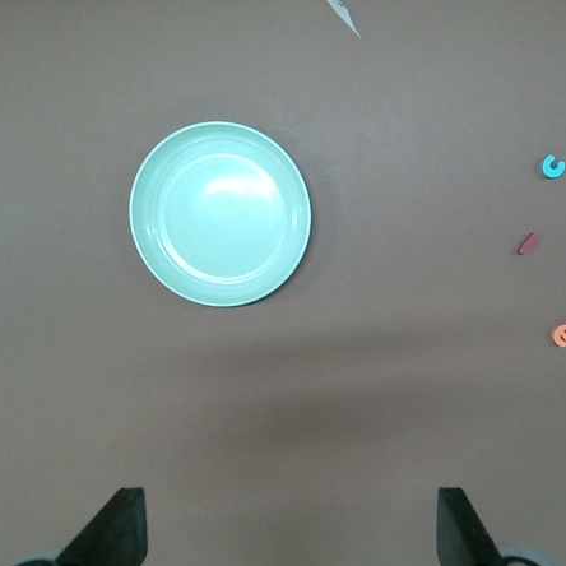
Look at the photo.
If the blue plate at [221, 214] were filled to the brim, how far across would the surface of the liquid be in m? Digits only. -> 0.19
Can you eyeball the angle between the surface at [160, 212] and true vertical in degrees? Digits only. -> 68
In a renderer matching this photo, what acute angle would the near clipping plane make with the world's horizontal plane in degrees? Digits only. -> 8
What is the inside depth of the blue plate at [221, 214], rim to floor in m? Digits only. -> 0.02
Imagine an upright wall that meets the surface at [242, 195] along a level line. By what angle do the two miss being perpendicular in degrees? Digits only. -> 1
